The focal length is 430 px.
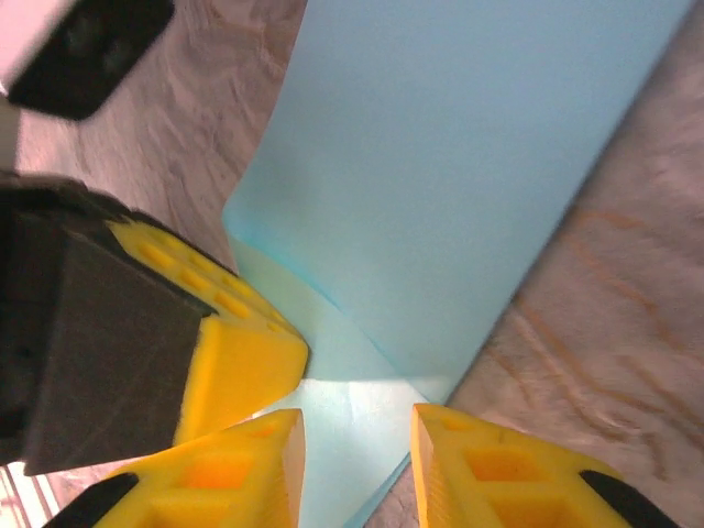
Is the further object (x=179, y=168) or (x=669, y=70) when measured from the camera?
(x=179, y=168)

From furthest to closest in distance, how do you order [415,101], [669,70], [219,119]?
1. [219,119]
2. [415,101]
3. [669,70]

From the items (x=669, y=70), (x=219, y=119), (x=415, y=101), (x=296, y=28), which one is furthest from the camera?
(x=219, y=119)

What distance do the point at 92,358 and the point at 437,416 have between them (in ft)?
0.248

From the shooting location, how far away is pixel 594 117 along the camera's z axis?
0.087 metres

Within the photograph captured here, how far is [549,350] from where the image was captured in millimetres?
91

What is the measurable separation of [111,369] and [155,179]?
0.112 m

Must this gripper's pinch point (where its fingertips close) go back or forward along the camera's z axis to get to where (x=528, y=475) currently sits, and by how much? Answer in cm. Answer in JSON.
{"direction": "back", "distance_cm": 2.5}

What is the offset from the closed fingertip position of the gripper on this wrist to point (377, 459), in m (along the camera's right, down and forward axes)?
(0.006, 0.017, 0.022)

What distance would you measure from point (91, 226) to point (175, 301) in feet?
0.091

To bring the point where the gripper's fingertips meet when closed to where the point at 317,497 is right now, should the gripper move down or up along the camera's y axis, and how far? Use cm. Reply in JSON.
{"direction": "down", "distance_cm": 3.4}

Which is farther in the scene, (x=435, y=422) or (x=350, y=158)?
(x=350, y=158)

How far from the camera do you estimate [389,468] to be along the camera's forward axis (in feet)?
0.372

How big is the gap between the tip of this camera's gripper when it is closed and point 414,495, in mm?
32

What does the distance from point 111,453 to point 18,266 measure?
0.155 ft

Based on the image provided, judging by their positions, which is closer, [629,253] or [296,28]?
[629,253]

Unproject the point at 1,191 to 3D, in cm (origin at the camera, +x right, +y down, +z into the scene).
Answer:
(-7.6, -1.6, 9.2)

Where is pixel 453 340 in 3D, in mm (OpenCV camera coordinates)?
(24, 18, 104)

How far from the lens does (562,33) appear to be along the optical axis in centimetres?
9.1

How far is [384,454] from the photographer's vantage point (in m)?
0.114

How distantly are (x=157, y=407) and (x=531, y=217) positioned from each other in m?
0.096

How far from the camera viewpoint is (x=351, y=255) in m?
0.122

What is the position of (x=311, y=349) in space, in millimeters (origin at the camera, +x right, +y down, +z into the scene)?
(-13, 26, 130)

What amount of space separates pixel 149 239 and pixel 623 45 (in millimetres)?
120

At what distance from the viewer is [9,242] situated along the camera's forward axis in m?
0.092

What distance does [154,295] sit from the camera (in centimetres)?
9.5

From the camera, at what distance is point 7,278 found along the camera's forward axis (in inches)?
3.63
